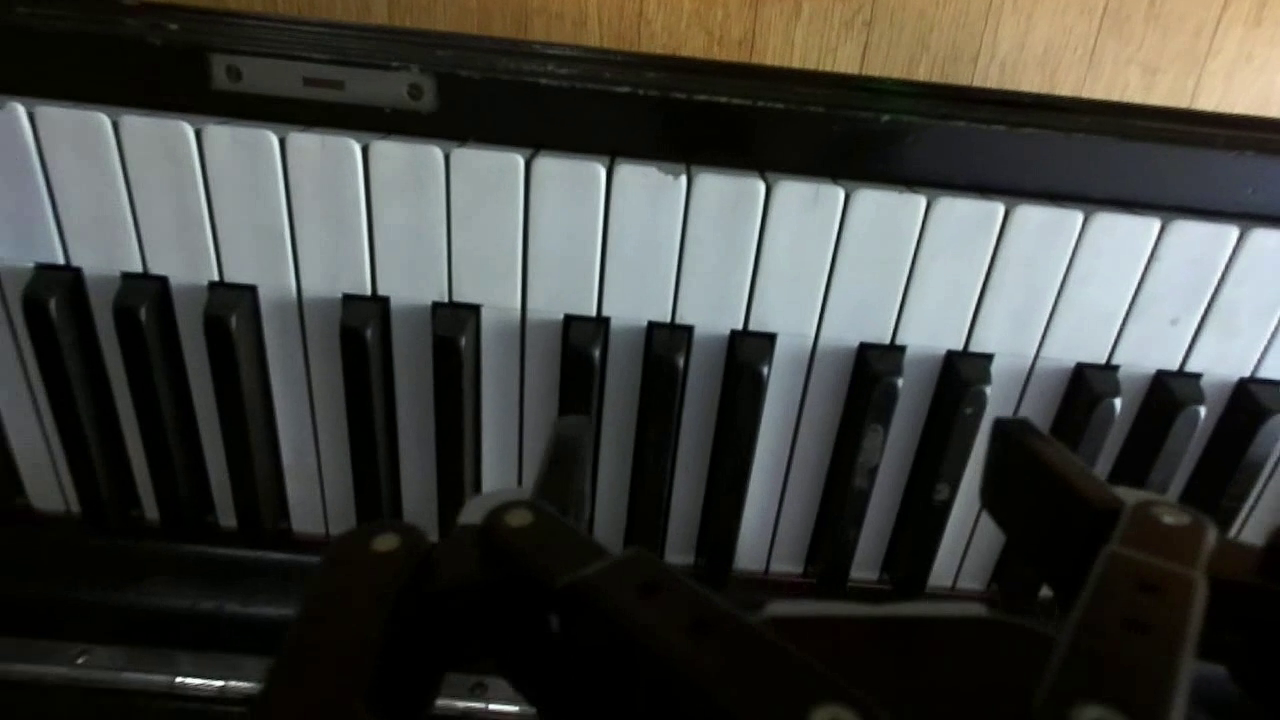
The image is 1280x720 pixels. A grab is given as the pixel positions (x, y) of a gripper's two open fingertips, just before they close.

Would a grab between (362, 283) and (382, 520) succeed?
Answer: Yes

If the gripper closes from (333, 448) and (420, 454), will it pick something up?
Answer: Yes

